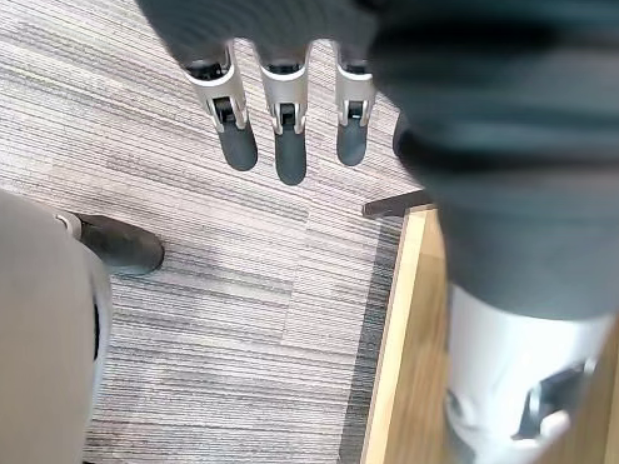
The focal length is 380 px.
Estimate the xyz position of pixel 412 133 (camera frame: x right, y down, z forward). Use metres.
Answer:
(0.021, -0.020, 0.078)

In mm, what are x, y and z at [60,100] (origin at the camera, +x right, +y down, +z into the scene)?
(-320, -169, 483)

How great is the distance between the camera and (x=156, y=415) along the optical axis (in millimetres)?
514

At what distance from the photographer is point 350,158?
20.2cm

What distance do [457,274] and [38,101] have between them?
56.9cm

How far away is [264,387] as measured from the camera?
22.66 inches

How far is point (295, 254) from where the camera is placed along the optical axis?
604mm

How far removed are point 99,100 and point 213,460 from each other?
20.67 inches

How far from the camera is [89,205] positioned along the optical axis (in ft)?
1.606

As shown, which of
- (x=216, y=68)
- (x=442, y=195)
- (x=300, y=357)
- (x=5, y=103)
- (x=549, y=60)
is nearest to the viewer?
(x=549, y=60)

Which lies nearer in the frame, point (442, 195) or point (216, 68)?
point (442, 195)

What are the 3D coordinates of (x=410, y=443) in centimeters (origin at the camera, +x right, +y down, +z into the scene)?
(14.4, 30.1, 53.9)

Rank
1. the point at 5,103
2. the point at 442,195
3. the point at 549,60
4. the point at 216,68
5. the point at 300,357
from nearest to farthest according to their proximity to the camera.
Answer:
the point at 549,60 → the point at 442,195 → the point at 216,68 → the point at 5,103 → the point at 300,357

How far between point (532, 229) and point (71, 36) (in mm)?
607

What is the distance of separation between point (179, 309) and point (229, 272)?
3.42 inches

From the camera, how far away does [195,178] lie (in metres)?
0.547

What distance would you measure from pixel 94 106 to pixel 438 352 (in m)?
0.591

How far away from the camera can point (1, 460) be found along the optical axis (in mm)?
133

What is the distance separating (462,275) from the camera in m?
0.079

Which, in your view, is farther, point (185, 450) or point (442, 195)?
point (185, 450)

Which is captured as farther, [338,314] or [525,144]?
[338,314]

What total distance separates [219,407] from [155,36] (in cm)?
53.7

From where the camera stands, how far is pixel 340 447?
0.623m
